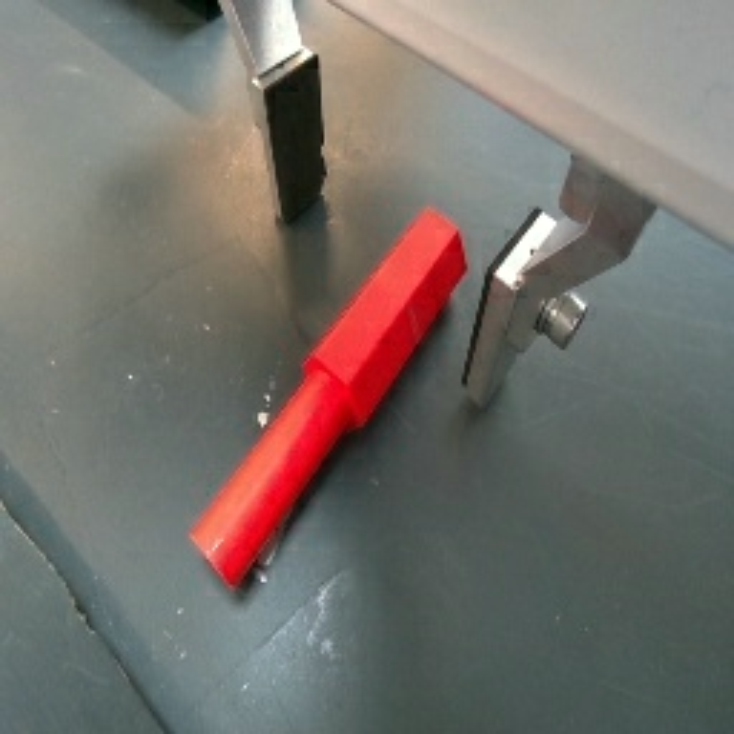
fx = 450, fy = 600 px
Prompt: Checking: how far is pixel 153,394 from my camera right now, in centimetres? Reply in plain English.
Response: Relative to the camera, pixel 153,394 sits at a depth of 13.7 cm.

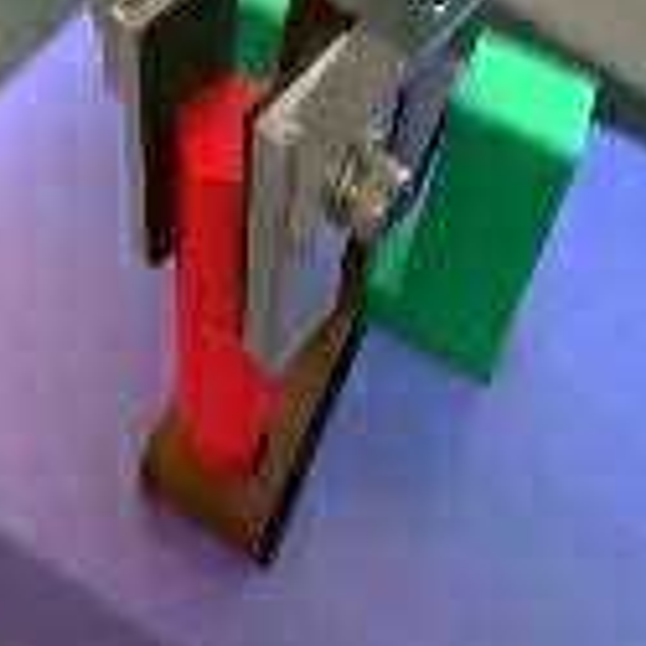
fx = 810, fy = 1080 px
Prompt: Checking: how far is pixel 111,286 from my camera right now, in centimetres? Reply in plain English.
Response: Relative to the camera, pixel 111,286 sits at a depth of 21.7 cm.

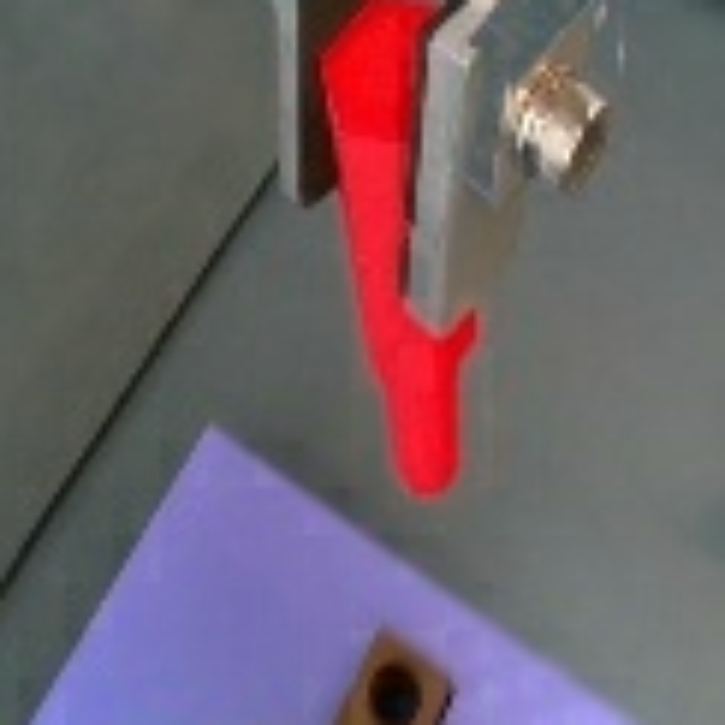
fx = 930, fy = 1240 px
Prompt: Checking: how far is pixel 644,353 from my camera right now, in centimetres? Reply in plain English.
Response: Relative to the camera, pixel 644,353 sits at a depth of 45.7 cm.

